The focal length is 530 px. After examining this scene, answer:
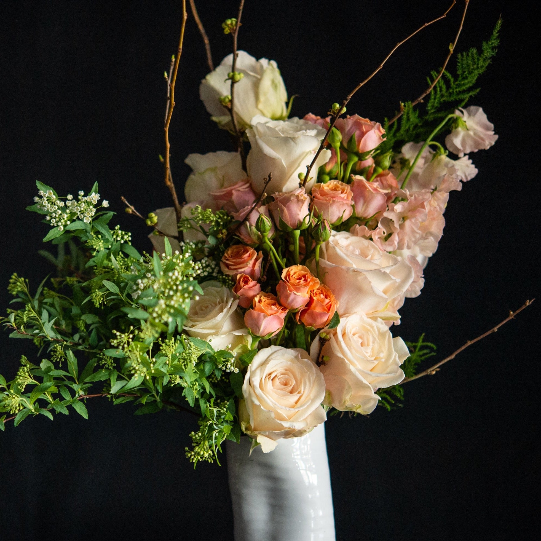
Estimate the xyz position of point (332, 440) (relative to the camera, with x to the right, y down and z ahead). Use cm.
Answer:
(15, 41, 130)

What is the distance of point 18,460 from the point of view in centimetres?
128

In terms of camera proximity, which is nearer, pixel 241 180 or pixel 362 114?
pixel 241 180

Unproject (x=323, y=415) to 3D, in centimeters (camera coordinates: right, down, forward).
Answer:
(6, 18, 66)

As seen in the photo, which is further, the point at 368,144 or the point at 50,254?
the point at 50,254

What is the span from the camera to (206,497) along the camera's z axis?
51.4 inches

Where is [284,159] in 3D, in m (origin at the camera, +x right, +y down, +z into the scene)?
(0.02, -0.15, 0.70)

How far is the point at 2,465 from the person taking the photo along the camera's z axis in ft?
4.15

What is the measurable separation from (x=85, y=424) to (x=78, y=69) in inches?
34.2

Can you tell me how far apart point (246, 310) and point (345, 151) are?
0.27 meters

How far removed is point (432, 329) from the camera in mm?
1240

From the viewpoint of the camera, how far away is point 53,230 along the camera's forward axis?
625 millimetres

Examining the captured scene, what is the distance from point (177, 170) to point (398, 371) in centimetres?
89

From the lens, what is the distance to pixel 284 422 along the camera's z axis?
2.09ft

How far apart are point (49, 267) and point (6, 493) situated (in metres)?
0.55

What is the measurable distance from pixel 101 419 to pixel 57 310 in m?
0.70

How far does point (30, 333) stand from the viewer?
673 mm

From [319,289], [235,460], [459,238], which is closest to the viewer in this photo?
[319,289]

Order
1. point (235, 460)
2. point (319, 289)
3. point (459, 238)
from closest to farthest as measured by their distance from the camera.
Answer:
point (319, 289)
point (235, 460)
point (459, 238)

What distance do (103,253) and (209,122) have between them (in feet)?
2.56

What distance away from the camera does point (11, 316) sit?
0.65m

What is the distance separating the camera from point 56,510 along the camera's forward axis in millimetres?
1276
